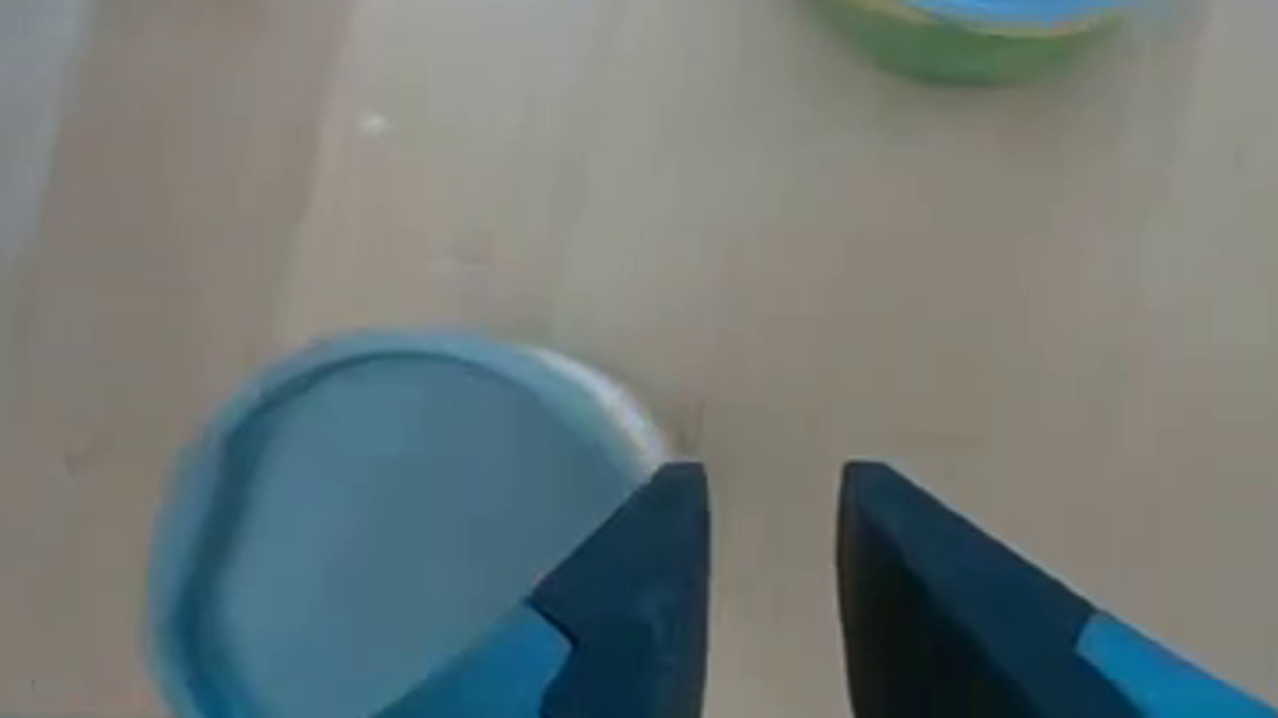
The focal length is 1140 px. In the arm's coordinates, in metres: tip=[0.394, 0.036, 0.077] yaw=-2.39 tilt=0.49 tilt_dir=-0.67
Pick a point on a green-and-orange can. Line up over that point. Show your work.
Green-and-orange can: at (961, 29)
Spot straight below the gripper: (761, 493)
Error right in the image ≈ 0.030 m
Error up in the image ≈ 0.068 m
Image right, in the arm's axes = (cos(yaw), sin(yaw)) = (cos(-2.39), sin(-2.39)) = (-0.731, -0.683)
Image up, in the arm's axes = (-sin(yaw), cos(yaw)) = (0.683, -0.731)
Move = error right · image right + error up · image up = 0.030 · (-0.731, -0.683) + 0.068 · (0.683, -0.731) = (0.025, -0.070) m
Target = tip + move = (0.394, 0.036) + (0.025, -0.070) = (0.419, -0.034) m
Length of the move = √(0.025² + (-0.070)²) = 0.074 m
Lined up to begin with (within 0.02 m)? 0.074 ≥ 0.02, so no
